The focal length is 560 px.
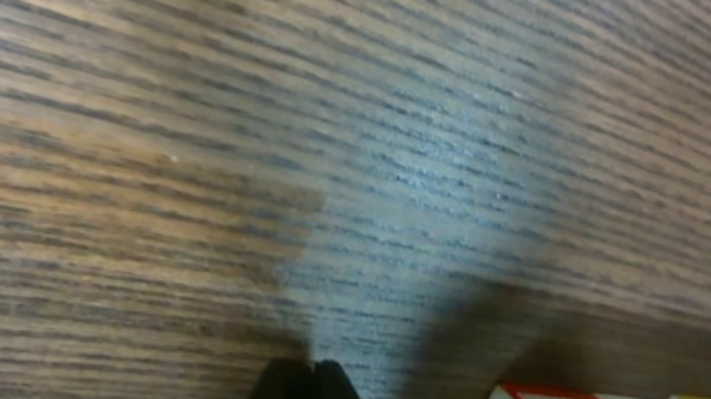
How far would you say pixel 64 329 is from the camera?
78 mm

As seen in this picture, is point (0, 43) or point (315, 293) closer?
point (0, 43)

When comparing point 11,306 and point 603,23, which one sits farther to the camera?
point 603,23

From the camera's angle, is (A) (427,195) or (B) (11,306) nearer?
(B) (11,306)

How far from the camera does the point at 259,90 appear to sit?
80mm

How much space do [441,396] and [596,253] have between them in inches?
1.74

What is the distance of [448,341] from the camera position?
11.2 centimetres

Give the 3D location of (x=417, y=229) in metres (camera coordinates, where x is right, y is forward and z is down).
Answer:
(0.011, 0.100, 0.005)

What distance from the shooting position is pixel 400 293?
0.103 metres

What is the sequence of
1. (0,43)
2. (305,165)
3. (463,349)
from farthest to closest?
(463,349) → (305,165) → (0,43)

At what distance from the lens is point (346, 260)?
0.096 meters

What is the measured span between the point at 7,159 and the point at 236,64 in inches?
1.28

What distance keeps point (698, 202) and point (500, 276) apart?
0.177ft

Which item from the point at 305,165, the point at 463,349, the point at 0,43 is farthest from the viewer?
the point at 463,349

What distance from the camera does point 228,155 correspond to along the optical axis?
0.264 feet

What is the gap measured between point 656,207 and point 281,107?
0.291 ft

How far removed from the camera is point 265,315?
0.302 ft

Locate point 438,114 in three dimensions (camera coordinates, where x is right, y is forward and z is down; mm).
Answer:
(13, 94, -14)

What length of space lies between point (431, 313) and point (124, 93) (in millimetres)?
67

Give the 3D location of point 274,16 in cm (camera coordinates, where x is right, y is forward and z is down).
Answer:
(-1.2, 7.7, -2.6)

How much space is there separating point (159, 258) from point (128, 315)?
10 millimetres

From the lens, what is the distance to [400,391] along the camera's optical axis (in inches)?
4.35

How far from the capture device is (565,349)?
0.420 ft
